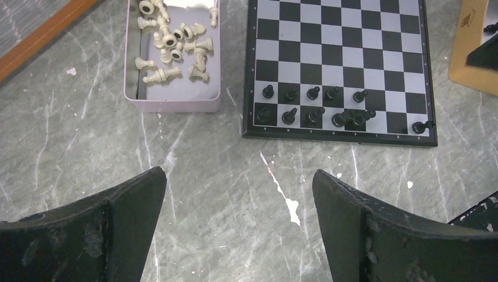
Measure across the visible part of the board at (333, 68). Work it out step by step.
Real span ≈ 27.8 cm
Edges: (245, 65), (430, 73)
Span in the image = √((430 - 245)² + (73 - 65)²) = 185 px
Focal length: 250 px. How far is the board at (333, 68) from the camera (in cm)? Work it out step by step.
Distance from the camera = focal length × real span / span in the image = 250 × 27.8 / 185 = 37.6 cm
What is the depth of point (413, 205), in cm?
35.8
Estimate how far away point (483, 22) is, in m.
0.363
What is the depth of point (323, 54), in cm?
36.6
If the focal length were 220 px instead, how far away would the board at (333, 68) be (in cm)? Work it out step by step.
Distance from the camera = focal length × real span / span in the image = 220 × 27.8 / 185 = 33.1 cm
